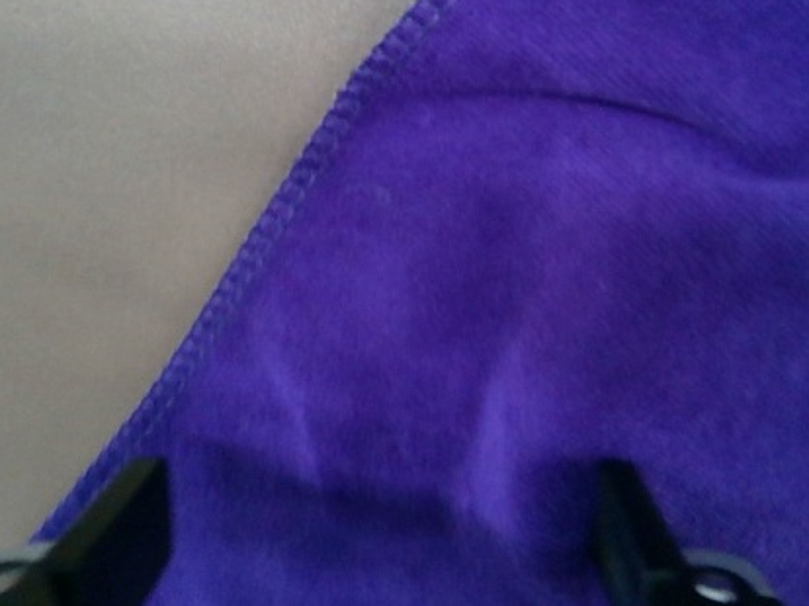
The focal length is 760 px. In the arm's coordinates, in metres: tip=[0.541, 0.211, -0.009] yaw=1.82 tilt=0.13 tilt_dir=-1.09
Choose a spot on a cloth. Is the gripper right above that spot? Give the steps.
Cloth: at (671, 241)
Spot straight below the gripper: (390, 479)
Error right in the image: about 0.055 m
Error up in the image: about 0.055 m
Image right, in the arm's axes = (cos(yaw), sin(yaw)) = (cos(1.82), sin(1.82)) = (-0.247, 0.969)
Image up, in the arm's axes = (-sin(yaw), cos(yaw)) = (-0.969, -0.247)
Move = error right * image right + error up * image up = 0.055 * (-0.247, 0.969) + 0.055 * (-0.969, -0.247) = (-0.067, 0.040) m
New position = tip + move = (0.541, 0.211) + (-0.067, 0.040) = (0.474, 0.251) m
Distance to move = sqrt((-0.067)^2 + 0.040^2) = 0.078 m
Lined up (within 0.02 m)? 0.078 >= 0.02, so no
